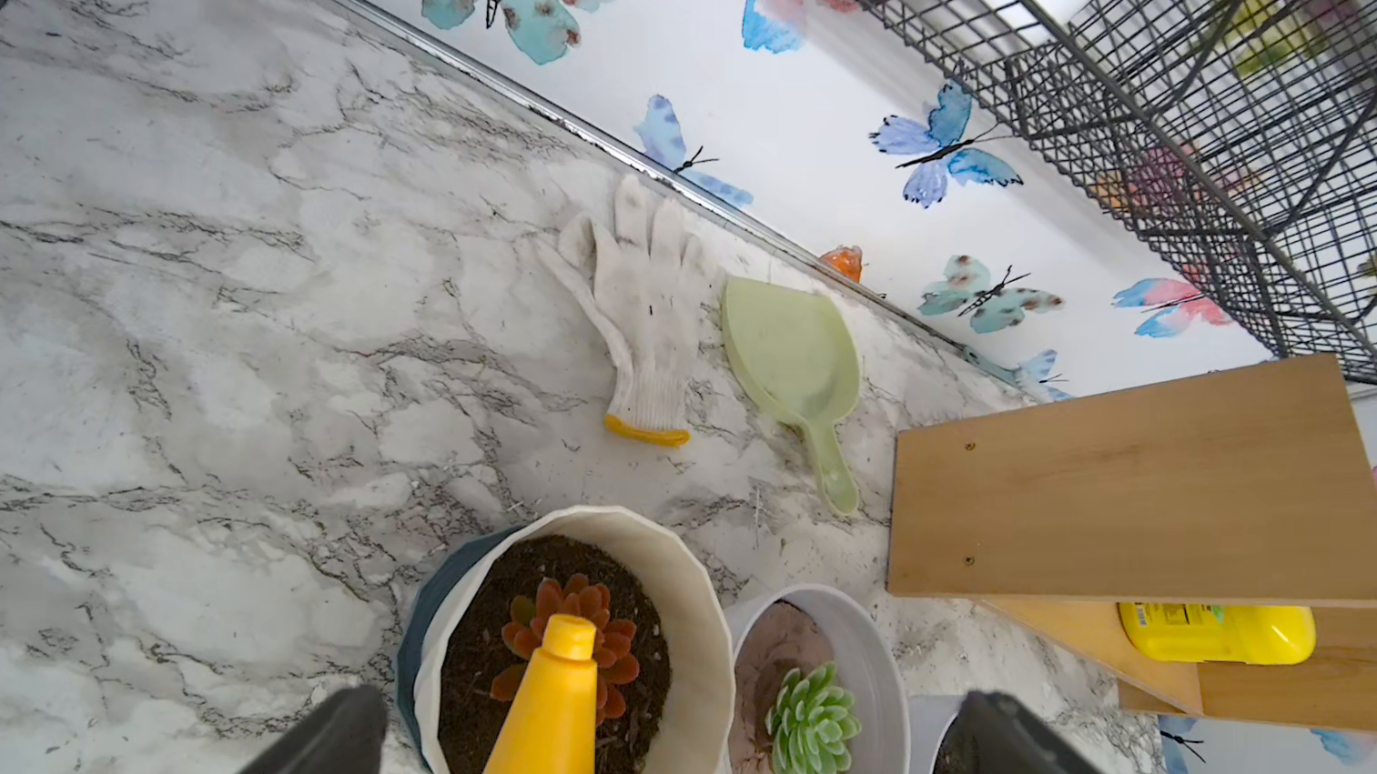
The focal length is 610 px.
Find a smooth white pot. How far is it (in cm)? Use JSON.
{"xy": [876, 668], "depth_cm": 36.5}
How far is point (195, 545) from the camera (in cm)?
29.9
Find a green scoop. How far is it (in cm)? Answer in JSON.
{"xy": [795, 366], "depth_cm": 55.3}
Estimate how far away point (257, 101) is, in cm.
37.9
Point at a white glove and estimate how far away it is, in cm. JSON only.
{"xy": [642, 318], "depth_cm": 46.9}
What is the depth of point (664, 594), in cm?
32.4
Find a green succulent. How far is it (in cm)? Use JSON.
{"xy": [810, 725], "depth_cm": 32.2}
